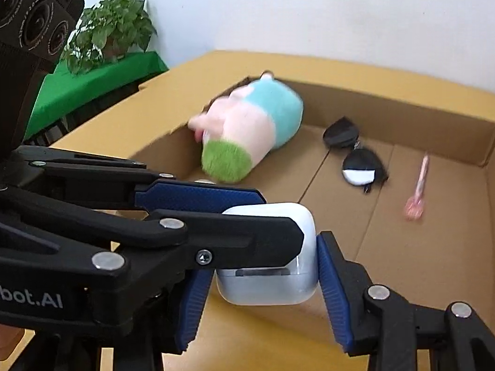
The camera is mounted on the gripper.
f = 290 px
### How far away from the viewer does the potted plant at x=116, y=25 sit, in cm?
It's 99.8 cm away.

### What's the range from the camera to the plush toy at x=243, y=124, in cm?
Maybe 35.1 cm.

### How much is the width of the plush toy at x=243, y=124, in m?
Around 0.097 m across.

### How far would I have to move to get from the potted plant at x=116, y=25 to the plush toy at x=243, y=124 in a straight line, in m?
About 1.027 m, straight-line.

